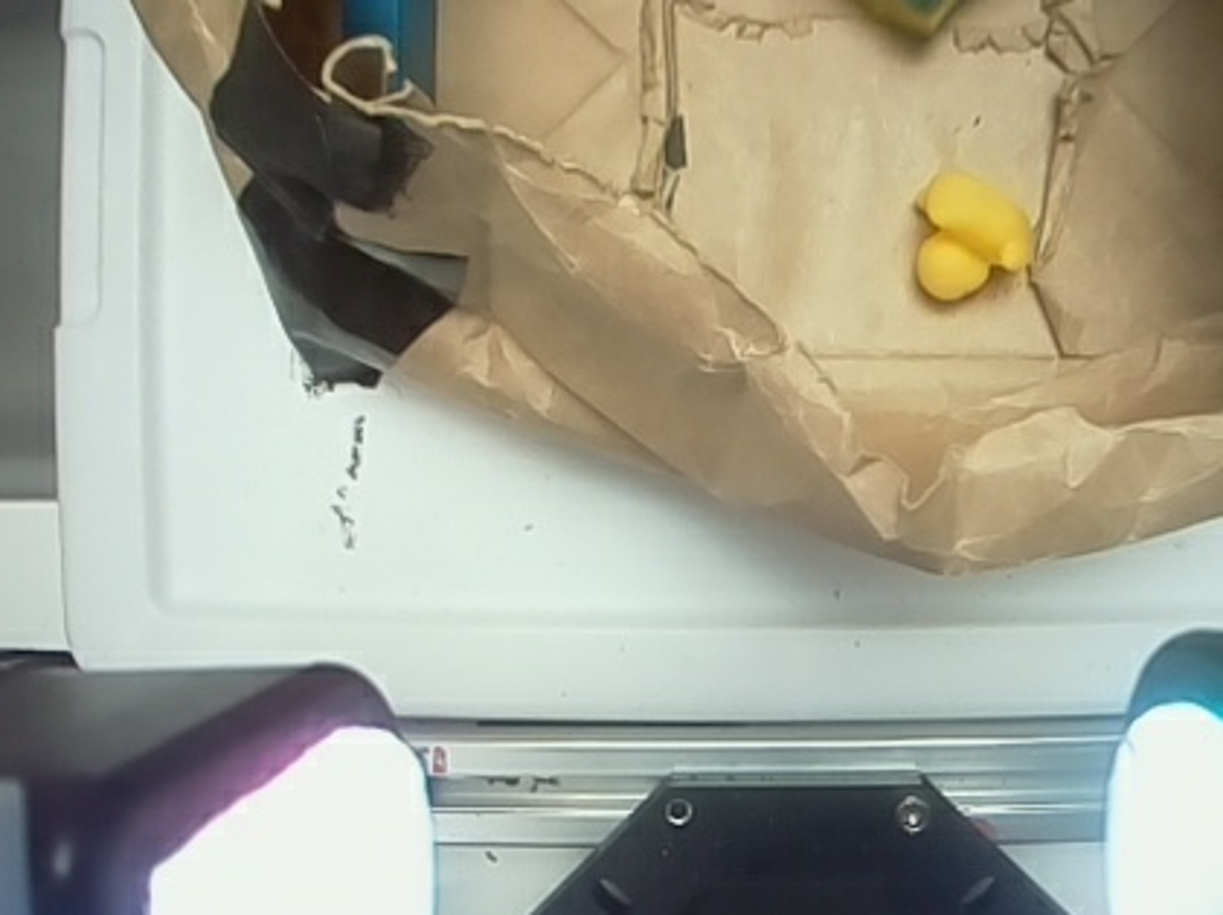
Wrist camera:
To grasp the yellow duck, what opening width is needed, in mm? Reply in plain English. Best guess: 25 mm.
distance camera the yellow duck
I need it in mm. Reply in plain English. Maybe 235 mm.
